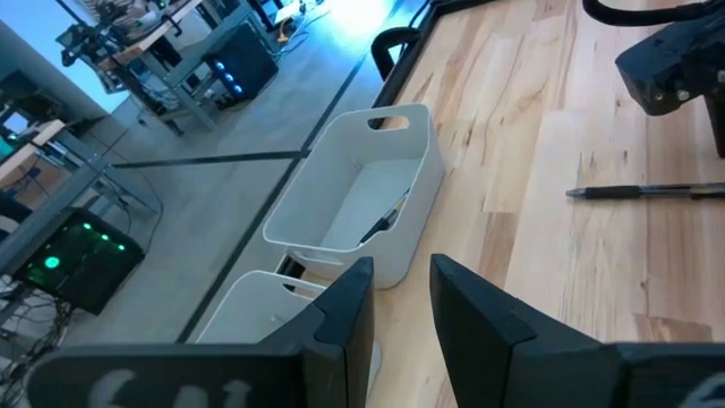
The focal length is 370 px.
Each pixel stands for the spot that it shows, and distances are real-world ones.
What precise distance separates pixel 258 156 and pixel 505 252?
2459 mm

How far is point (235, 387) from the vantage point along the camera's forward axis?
1.44 inches

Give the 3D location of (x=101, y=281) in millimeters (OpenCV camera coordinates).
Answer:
(-1627, 453, 2231)

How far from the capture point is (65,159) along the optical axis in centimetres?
241.7

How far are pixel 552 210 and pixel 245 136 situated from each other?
289.7 centimetres

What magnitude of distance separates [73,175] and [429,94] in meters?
2.772

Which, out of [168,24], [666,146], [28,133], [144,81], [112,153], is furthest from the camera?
[112,153]

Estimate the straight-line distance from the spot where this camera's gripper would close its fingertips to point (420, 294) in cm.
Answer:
24.9

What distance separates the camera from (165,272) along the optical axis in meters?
2.176

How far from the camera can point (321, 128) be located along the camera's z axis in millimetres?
2459

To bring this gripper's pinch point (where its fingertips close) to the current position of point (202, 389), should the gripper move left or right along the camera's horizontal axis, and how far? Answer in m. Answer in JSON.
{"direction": "left", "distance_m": 0.027}

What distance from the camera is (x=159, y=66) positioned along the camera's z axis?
116.69 inches

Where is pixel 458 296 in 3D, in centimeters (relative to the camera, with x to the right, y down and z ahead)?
(2.0, 1.9, 8.1)

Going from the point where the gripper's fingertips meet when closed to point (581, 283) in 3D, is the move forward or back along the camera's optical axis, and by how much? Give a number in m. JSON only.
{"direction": "forward", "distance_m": 0.178}

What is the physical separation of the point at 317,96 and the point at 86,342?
84.81 inches

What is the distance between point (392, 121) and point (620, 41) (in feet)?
0.955

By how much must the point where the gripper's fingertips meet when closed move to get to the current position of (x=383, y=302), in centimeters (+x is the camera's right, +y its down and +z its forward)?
(0.7, 7.3, 25.0)

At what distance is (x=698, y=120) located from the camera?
1.084 feet

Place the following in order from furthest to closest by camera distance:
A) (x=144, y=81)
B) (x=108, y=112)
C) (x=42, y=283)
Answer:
(x=108, y=112) → (x=144, y=81) → (x=42, y=283)

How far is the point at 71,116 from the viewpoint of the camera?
506.8 cm

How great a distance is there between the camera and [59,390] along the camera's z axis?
0.037 m

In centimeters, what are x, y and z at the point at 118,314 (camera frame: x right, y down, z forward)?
(-144.4, 62.1, 211.6)

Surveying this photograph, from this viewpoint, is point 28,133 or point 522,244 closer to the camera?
point 522,244

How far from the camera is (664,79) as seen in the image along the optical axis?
0.229m

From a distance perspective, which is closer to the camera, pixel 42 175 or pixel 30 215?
pixel 30 215

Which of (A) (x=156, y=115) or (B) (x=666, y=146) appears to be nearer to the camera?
(B) (x=666, y=146)

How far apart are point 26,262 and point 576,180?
262.1 centimetres
